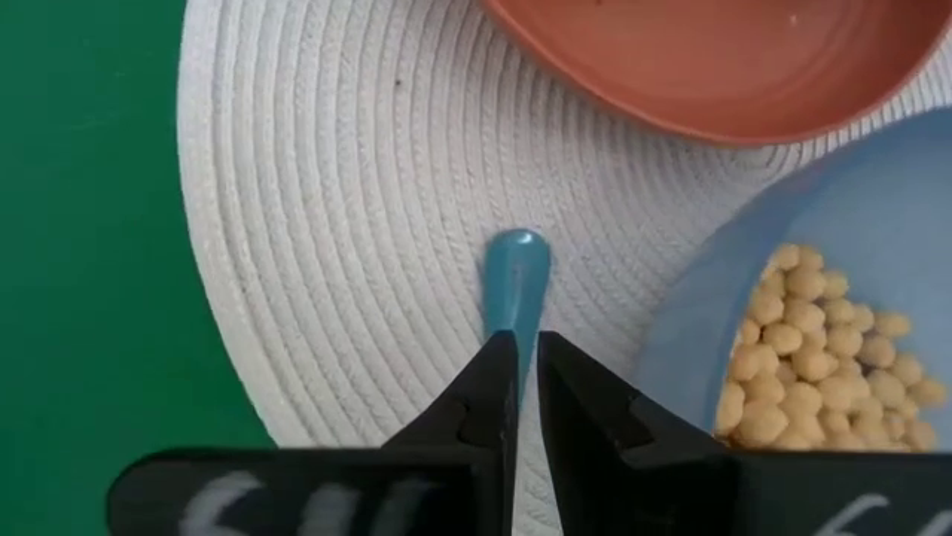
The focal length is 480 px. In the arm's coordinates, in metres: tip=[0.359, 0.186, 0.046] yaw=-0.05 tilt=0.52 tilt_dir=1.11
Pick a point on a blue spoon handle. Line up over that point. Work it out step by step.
Blue spoon handle: at (516, 268)
Spot straight below the gripper: (478, 344)
Error right in the picture ≈ 0.011 m
Error up in the picture ≈ 0.025 m
Picture right, in the arm's axes = (cos(yaw), sin(yaw)) = (cos(-0.05), sin(-0.05)) = (0.999, -0.050)
Picture up, in the arm's axes = (-sin(yaw), cos(yaw)) = (0.050, 0.999)
Move = error right × picture right + error up × picture up = 0.011 × (0.999, -0.050) + 0.025 × (0.050, 0.999) = (0.012, 0.024) m
Goal = tip + move = (0.359, 0.186) + (0.012, 0.024) = (0.371, 0.210) m
Distance to move = √(0.012² + 0.024²) = 0.027 m
Already lined up (within 0.02 m)? 0.027 ≥ 0.02, so no
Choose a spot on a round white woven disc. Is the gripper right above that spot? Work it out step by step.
Round white woven disc: at (384, 140)
Spot straight below the gripper: (478, 344)
Error right in the picture ≈ -0.031 m
Error up in the picture ≈ 0.064 m
Picture right, in the arm's axes = (cos(yaw), sin(yaw)) = (cos(-0.05), sin(-0.05)) = (0.999, -0.050)
Picture up, in the arm's axes = (-sin(yaw), cos(yaw)) = (0.050, 0.999)
Move = error right × picture right + error up × picture up = -0.031 × (0.999, -0.050) + 0.064 × (0.050, 0.999) = (-0.028, 0.065) m
Goal = tip + move = (0.359, 0.186) + (-0.028, 0.065) = (0.331, 0.251) m
Distance to move = √((-0.028)² + 0.065²) = 0.071 m
Lined up (within 0.02 m)? 0.071 ≥ 0.02, so no
